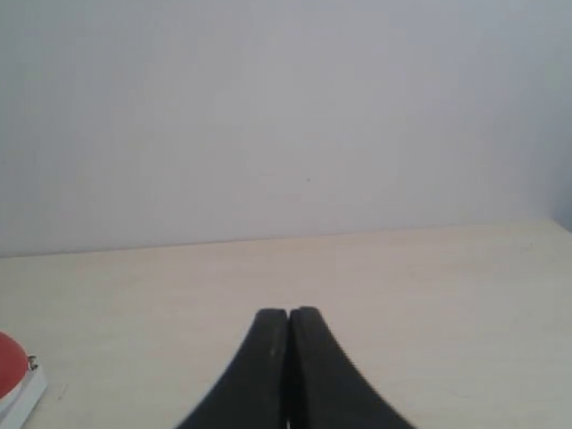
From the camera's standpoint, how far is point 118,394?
1.440ft

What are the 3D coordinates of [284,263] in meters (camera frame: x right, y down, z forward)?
(-0.001, 0.058, 0.639)

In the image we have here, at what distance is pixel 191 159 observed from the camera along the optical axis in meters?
0.644

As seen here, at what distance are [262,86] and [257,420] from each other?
1.857 feet

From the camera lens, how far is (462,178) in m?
0.684

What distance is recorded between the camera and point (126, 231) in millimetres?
679

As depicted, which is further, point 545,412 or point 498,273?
point 498,273

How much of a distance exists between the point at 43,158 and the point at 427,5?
1.545 feet

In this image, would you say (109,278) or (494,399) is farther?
(109,278)

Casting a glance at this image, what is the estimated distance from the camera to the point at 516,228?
708mm

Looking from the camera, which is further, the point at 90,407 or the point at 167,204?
the point at 167,204

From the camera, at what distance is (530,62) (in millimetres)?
625

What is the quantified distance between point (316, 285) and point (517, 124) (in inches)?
12.56

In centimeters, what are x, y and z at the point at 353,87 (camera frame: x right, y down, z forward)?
(7.8, -14.8, 62.1)

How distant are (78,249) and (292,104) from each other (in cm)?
32.8

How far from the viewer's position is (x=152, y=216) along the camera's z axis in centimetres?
67.3

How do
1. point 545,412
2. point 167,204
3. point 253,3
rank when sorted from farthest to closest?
point 167,204
point 253,3
point 545,412

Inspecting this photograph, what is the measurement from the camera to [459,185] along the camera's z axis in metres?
0.687

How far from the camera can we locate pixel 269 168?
0.657 meters

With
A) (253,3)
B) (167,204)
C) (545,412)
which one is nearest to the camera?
(545,412)

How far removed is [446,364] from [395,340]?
50mm

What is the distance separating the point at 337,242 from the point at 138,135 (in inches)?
10.94

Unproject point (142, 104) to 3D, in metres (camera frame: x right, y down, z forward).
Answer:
(-0.164, -0.126, 0.611)
